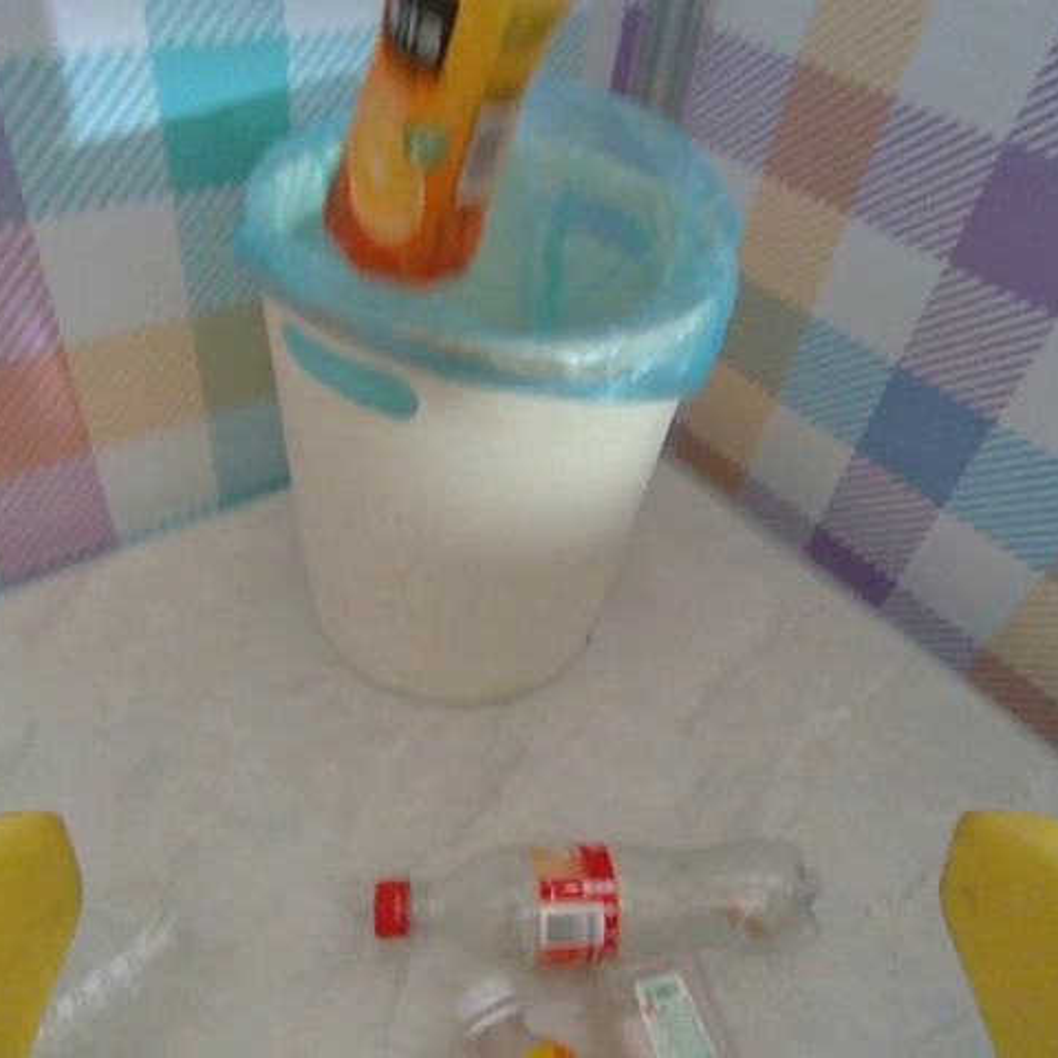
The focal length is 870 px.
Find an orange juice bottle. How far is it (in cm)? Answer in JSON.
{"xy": [455, 65], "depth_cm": 27.8}
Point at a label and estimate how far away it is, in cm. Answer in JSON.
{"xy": [576, 880], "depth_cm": 45.3}
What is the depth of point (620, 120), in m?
0.55
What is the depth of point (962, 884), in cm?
9.1
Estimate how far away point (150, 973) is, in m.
0.44
